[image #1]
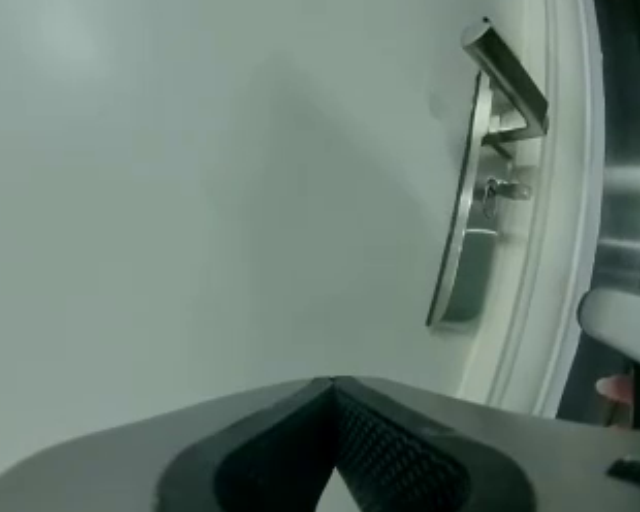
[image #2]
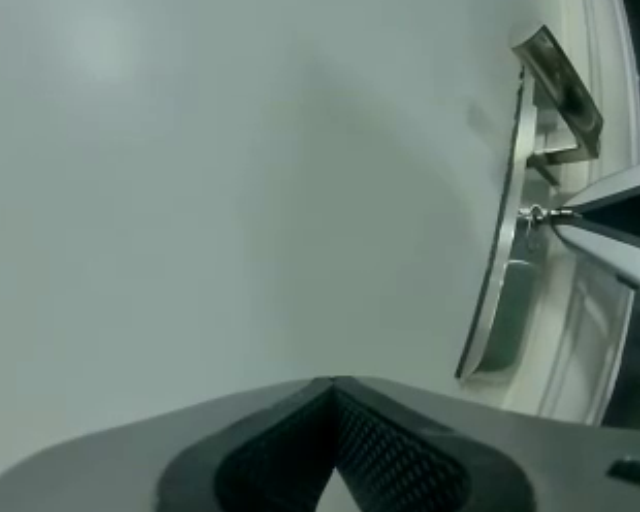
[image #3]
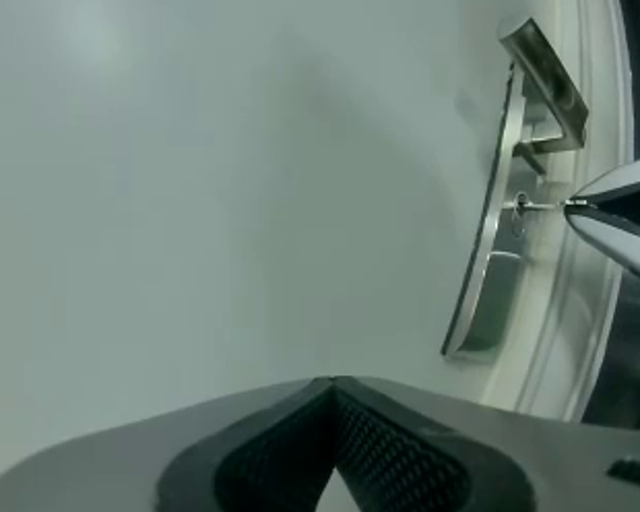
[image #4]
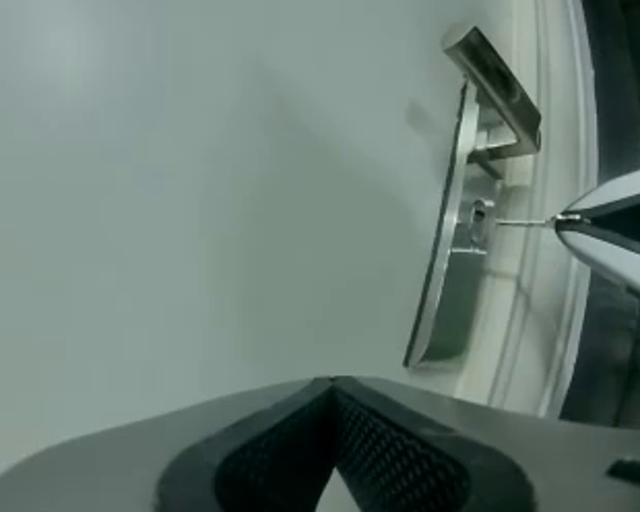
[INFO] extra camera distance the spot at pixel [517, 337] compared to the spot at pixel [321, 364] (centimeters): 6.9
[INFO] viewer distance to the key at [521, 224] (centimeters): 26.3
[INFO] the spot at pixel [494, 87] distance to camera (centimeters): 17.3
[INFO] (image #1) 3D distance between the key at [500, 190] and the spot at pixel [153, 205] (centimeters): 28.8
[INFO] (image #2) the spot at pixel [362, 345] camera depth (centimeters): 17.3
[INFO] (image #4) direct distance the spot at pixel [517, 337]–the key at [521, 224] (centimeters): 10.8
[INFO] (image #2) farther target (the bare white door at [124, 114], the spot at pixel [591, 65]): spot at pixel [591, 65]
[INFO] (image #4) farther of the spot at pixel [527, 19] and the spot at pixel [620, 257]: spot at pixel [527, 19]
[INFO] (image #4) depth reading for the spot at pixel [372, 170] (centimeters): 20.0
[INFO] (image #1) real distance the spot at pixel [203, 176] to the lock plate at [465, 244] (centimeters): 22.0
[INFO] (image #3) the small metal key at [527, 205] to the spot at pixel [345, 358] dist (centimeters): 20.4
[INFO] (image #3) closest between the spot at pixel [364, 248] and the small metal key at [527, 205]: spot at pixel [364, 248]
